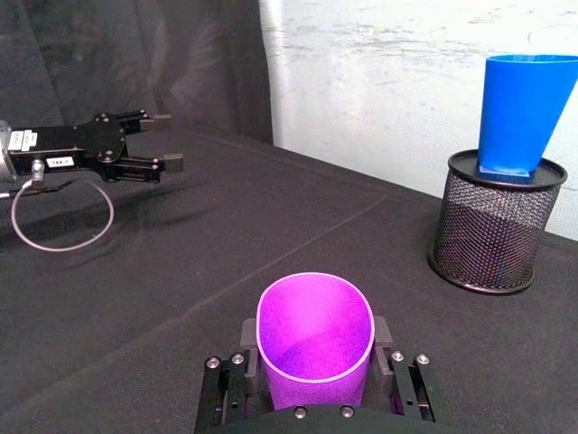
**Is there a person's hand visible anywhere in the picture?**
No, there isn't one.

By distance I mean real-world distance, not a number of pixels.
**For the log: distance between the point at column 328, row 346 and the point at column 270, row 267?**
Approx. 0.17 m

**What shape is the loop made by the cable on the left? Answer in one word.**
Round

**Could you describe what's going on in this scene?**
A gripper at the bottom of the view is holding a bright purple cup over a dark cloth-like surface. To the right, a blue cup sits on top of a black mesh container, and another robot gripper reaches in from the left. Behind them are a dark curtain-like backdrop and a whitish wall.

